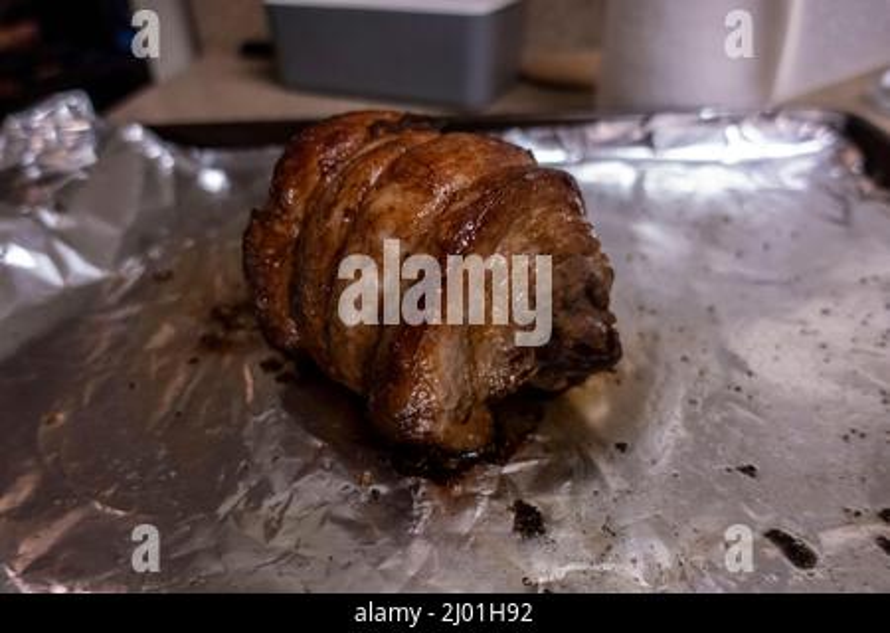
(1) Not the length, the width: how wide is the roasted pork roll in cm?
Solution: 11.7 cm
